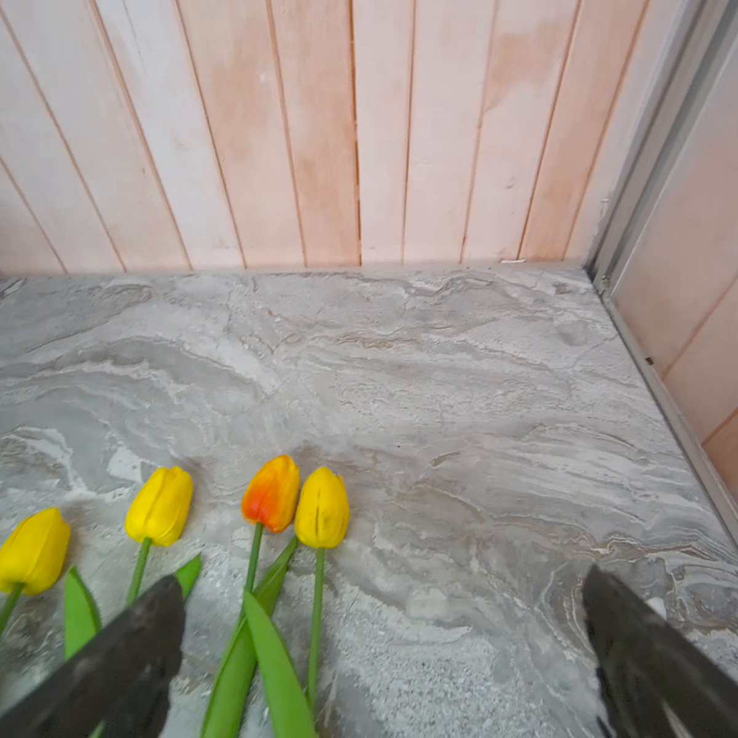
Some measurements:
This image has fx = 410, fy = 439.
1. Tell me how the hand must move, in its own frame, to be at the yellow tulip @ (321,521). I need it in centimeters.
Left 4.3 centimeters, then down 10.3 centimeters, then forward 12.1 centimeters.
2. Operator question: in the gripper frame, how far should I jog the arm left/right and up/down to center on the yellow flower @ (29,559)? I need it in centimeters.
Left 21.1 centimeters, then down 11.5 centimeters.
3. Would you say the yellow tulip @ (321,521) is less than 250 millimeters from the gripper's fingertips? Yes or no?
Yes.
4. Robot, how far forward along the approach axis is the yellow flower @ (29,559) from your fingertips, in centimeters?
10.3 centimeters.
